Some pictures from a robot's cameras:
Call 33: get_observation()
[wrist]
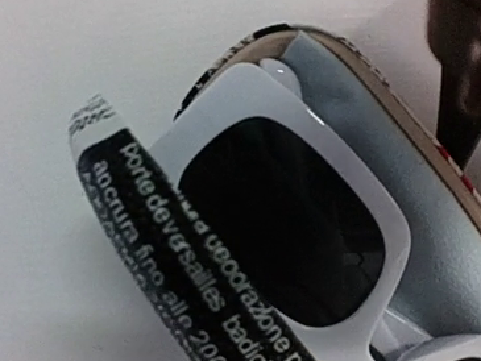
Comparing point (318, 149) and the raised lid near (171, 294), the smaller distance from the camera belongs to the raised lid near (171, 294).
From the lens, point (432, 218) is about 10 cm away.
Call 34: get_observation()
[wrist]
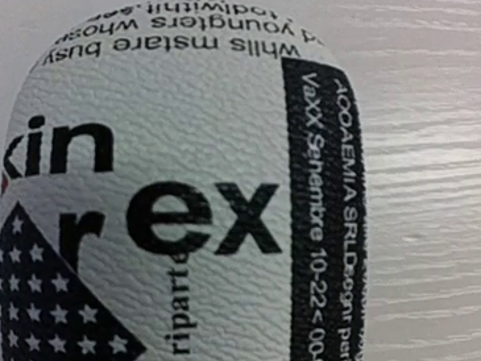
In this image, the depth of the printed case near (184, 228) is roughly 6 cm.
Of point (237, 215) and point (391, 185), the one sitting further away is point (391, 185).
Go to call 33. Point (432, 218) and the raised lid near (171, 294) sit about 7 cm from each other.
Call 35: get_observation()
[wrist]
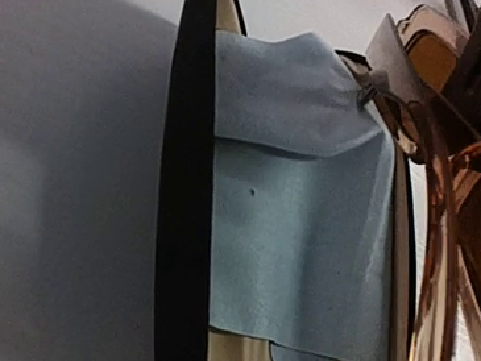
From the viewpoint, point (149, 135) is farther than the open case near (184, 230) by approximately 6 cm.
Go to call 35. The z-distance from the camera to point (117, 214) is 13 cm.
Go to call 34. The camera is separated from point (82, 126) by 6 cm.
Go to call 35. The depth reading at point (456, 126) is 10 cm.
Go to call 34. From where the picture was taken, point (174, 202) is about 6 cm away.
